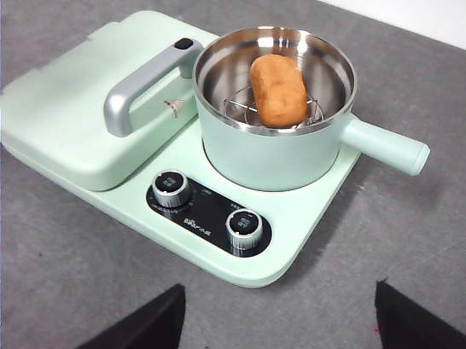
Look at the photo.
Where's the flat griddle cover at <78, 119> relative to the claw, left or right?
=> left
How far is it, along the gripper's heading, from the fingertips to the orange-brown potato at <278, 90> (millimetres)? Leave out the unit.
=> 271
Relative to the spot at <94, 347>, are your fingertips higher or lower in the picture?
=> higher
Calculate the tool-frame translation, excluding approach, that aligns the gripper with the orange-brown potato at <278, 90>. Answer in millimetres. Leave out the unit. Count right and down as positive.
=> -2, -41
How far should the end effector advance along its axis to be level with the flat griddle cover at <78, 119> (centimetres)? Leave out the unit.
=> 28.8
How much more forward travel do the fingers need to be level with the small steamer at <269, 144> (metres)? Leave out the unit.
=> 0.227
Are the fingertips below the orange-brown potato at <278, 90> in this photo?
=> yes
